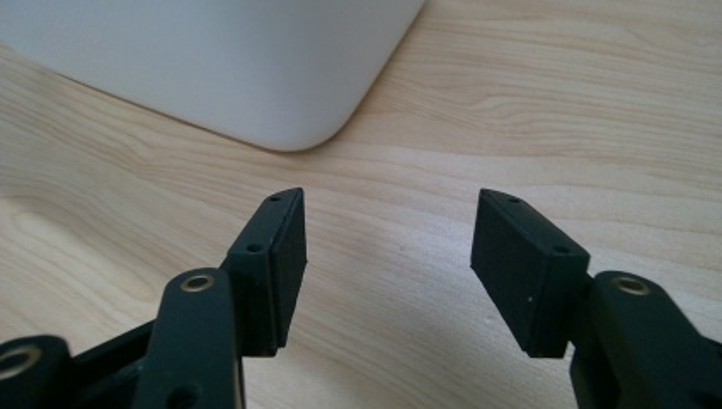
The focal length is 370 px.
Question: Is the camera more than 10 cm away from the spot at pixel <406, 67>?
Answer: yes

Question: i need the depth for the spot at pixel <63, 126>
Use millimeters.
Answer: 223

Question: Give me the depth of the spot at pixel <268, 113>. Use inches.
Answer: 6.1

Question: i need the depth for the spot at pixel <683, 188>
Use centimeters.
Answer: 15.6

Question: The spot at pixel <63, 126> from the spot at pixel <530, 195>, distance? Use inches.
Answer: 10.4

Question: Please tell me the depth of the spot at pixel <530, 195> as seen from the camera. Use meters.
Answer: 0.163

